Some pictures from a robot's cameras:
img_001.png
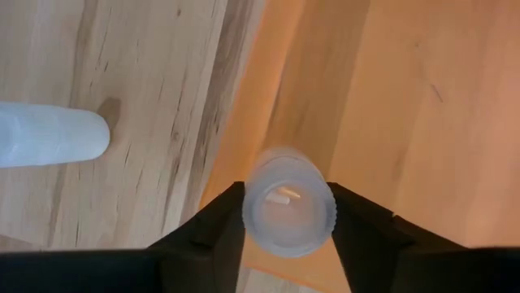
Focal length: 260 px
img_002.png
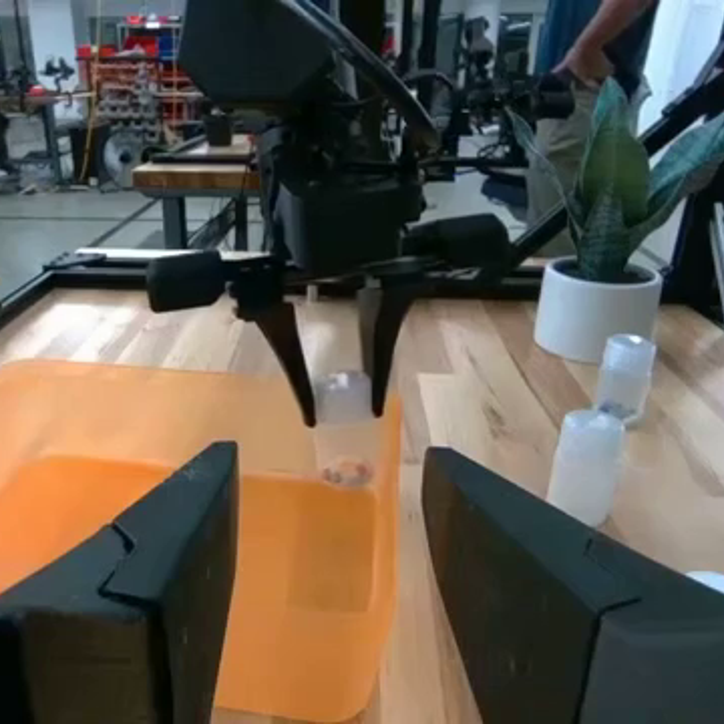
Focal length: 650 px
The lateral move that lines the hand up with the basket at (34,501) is 161 mm to the left.
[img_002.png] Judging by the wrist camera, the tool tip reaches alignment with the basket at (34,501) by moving down.
